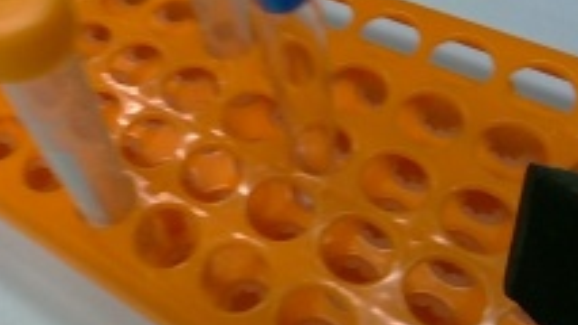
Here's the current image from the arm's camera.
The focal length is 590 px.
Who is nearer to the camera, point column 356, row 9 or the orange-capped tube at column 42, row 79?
the orange-capped tube at column 42, row 79

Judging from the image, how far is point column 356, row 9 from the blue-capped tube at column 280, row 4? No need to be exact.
~9 cm

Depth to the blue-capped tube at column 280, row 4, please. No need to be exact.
~11 cm

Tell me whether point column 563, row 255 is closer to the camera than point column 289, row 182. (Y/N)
Y

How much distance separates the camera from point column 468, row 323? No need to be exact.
~15 cm

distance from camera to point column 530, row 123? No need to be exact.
~17 cm

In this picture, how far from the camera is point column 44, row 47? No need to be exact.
~9 cm

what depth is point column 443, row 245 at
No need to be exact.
~16 cm

